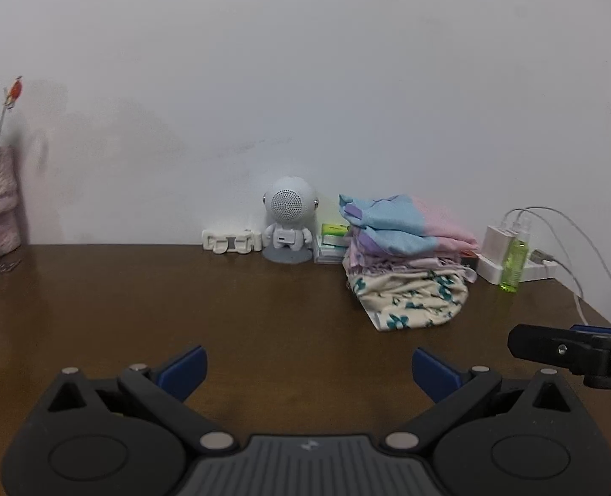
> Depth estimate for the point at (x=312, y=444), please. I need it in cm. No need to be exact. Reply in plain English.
Estimated at 6 centimetres.
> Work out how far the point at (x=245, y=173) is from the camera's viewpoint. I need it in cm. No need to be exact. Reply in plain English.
Close to 53 centimetres.
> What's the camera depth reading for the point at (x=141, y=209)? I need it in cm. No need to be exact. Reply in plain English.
About 54 centimetres.
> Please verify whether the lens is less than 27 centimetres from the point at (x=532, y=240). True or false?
False.
